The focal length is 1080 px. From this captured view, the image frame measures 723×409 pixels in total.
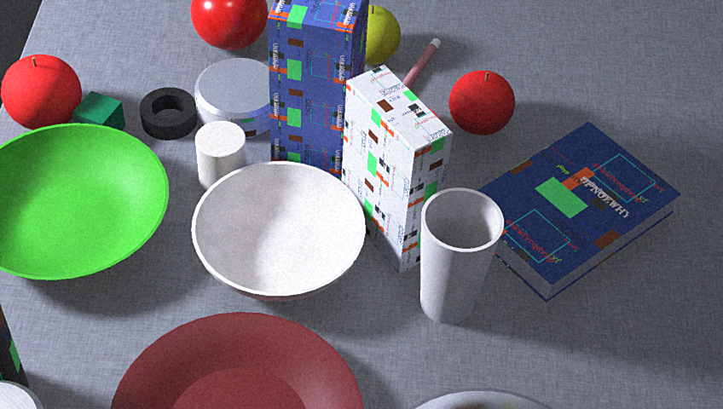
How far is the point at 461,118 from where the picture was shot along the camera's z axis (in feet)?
3.398

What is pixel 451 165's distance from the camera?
1.037m

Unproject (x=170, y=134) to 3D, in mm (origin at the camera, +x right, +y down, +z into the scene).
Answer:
(-183, -67, 1034)

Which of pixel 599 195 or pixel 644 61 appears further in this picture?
pixel 644 61

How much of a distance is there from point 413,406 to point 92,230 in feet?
1.109

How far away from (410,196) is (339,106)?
11.2 centimetres

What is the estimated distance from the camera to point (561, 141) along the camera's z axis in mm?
1028

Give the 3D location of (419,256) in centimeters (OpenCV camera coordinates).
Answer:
(5.1, 4.6, 95.0)

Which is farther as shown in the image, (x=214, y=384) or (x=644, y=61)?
(x=644, y=61)

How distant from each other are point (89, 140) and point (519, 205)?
1.313ft

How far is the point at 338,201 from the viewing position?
96.7cm

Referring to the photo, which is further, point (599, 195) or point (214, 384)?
point (599, 195)

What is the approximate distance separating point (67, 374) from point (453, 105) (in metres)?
0.434

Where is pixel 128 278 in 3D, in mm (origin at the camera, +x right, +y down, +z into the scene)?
(-201, 64, 934)

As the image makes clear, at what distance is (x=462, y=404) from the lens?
833 mm

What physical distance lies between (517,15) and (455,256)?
0.443 metres

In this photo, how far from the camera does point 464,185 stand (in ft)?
3.353

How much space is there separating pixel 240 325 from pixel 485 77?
0.340 m

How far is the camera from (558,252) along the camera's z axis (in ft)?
3.087

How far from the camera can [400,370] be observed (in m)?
0.887

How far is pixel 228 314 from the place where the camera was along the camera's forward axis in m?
0.887

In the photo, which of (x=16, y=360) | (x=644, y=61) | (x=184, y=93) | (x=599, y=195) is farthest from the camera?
(x=644, y=61)

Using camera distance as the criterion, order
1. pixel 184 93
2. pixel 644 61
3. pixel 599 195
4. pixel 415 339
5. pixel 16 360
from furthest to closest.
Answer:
pixel 644 61, pixel 184 93, pixel 599 195, pixel 415 339, pixel 16 360
